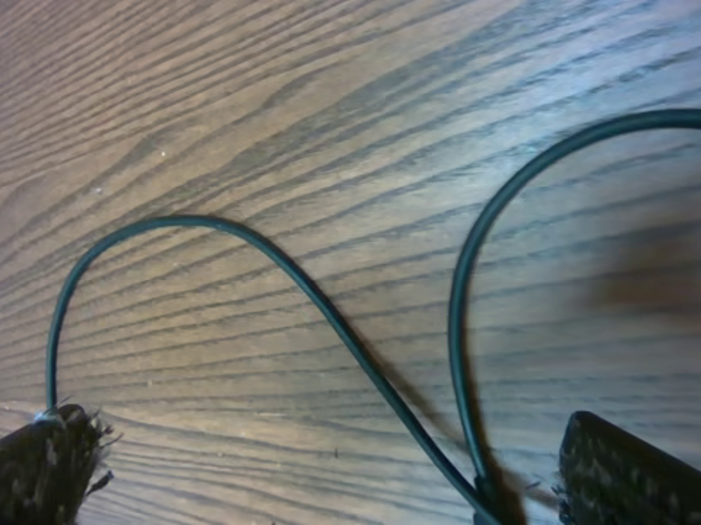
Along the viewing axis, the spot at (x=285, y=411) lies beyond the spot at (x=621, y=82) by 6.2 cm.
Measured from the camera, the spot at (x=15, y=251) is 25.1 cm away.
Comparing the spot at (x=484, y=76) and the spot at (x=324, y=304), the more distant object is the spot at (x=324, y=304).
